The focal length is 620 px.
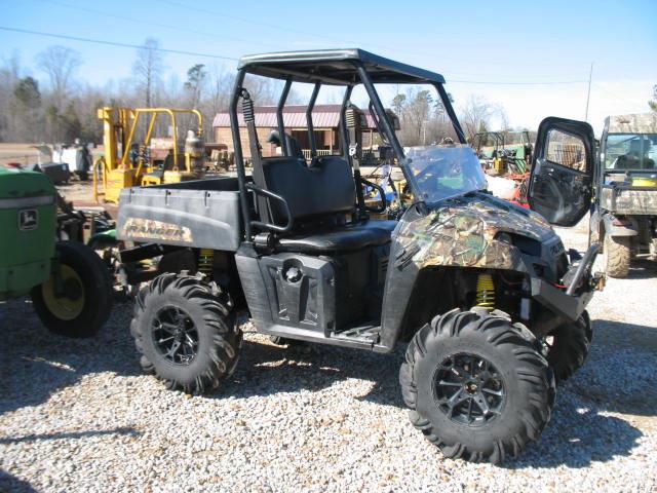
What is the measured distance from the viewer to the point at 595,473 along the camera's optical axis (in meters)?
3.65

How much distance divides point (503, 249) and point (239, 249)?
1953 millimetres

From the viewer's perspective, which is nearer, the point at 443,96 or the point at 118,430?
the point at 118,430

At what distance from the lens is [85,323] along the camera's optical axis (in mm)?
5766

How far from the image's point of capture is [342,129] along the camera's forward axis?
18.7 ft

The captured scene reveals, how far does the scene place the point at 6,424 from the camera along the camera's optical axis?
421 centimetres

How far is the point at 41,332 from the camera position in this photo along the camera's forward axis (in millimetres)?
6156

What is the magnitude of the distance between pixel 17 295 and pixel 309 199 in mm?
2696

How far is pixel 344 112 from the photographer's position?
5.65 meters

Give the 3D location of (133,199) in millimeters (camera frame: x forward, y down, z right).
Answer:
(5105, -385, -1604)

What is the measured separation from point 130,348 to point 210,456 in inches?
88.2

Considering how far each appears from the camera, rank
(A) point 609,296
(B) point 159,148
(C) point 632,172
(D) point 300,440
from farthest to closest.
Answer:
(B) point 159,148
(C) point 632,172
(A) point 609,296
(D) point 300,440

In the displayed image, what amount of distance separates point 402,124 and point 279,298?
18.7ft

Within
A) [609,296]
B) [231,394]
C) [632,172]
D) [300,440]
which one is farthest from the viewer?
[632,172]

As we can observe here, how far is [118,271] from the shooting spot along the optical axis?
5.89m

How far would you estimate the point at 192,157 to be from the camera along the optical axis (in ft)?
51.5

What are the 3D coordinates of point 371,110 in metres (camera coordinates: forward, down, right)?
(4.32, -0.95, 0.30)

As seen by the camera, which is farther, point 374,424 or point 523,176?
point 523,176

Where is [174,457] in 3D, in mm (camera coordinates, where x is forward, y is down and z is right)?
(3814, 1300, -952)

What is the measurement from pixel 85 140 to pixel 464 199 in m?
49.0

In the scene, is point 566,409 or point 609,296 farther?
point 609,296

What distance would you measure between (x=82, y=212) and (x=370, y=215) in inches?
146

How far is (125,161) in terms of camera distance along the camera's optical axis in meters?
14.6
